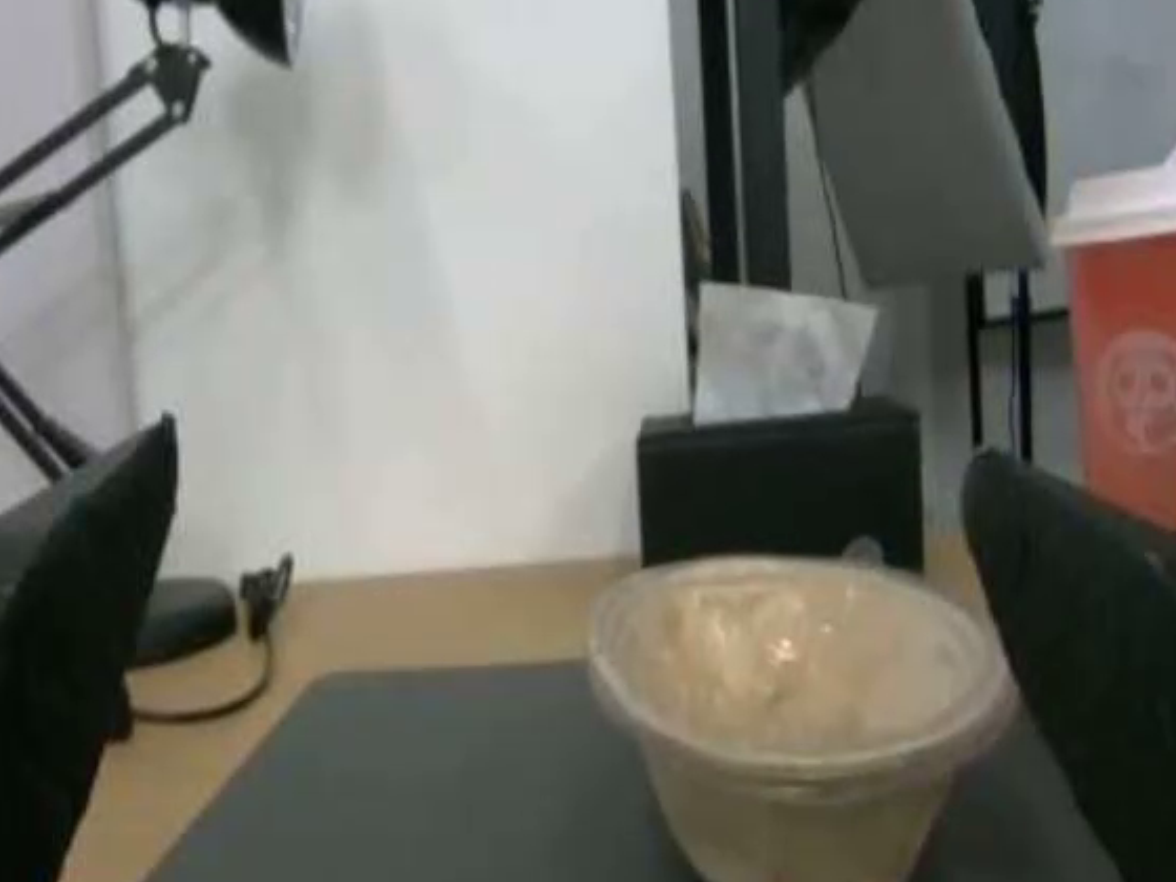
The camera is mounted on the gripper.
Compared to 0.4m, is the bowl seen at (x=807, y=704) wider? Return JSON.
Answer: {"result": false}
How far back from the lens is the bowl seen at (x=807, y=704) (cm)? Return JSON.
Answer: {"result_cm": 44.6}
